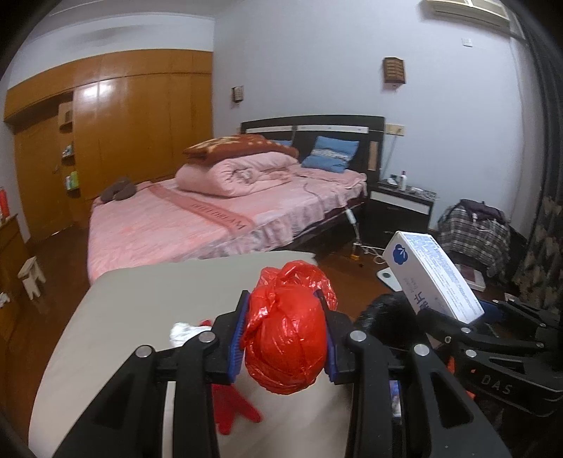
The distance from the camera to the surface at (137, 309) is 36 cm.
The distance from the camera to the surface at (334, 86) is 164 cm.
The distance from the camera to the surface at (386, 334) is 33 cm.
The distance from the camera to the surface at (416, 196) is 125 cm.
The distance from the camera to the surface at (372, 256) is 146 cm.
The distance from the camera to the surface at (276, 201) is 115 cm.
